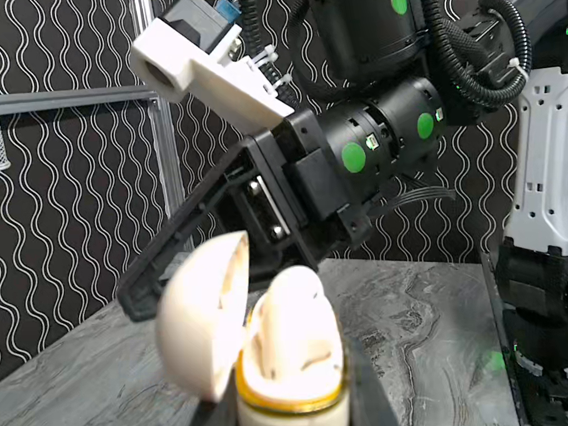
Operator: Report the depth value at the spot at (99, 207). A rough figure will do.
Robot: roughly 83 cm
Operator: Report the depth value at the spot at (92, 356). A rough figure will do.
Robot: roughly 65 cm
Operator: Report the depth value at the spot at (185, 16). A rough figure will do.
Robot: roughly 18 cm
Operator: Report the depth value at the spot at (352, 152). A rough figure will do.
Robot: roughly 19 cm
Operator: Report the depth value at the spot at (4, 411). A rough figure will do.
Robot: roughly 57 cm
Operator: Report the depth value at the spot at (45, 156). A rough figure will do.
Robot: roughly 72 cm
